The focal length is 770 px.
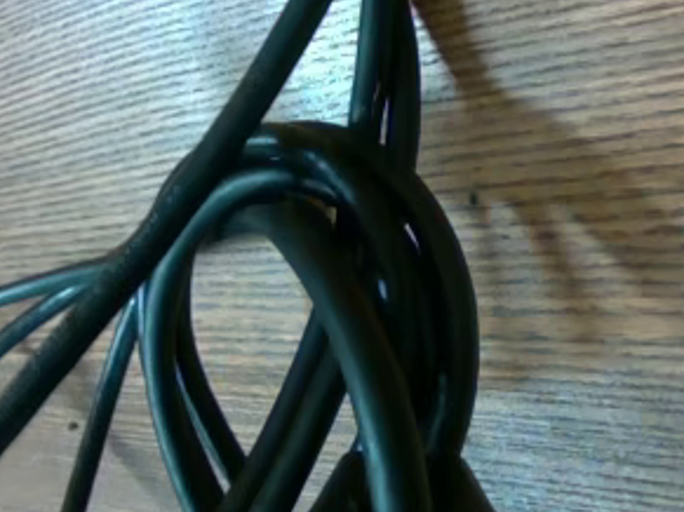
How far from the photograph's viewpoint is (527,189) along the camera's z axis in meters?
0.131

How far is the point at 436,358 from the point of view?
10.0 cm

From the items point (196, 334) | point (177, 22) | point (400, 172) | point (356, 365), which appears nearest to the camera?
point (356, 365)

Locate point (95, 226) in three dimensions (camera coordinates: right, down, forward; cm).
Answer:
(-6.2, -0.8, 20.1)

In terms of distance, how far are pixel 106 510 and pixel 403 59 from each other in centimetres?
16.9

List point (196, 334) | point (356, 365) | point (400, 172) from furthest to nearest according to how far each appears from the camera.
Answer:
point (196, 334), point (400, 172), point (356, 365)

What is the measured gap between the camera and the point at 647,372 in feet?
0.422

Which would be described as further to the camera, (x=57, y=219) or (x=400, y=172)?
(x=57, y=219)

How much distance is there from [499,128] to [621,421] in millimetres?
57

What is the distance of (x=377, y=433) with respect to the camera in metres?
0.080

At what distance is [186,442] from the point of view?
13.0 cm

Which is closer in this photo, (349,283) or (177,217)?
(349,283)

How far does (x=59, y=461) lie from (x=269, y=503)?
6.61 inches

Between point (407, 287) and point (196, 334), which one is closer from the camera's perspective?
point (407, 287)

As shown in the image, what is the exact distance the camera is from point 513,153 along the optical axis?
0.429 feet

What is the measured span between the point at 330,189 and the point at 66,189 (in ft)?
0.390

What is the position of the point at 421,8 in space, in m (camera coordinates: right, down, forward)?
(0.014, -0.044, 0.133)

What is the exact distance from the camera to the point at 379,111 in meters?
0.132

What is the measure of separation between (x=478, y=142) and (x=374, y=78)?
0.022m

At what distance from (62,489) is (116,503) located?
0.97 inches

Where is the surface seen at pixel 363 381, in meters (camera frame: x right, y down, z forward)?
(0.003, 0.013, 0.083)

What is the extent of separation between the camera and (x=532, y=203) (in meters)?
0.132

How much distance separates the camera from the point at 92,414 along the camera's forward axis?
0.672 ft
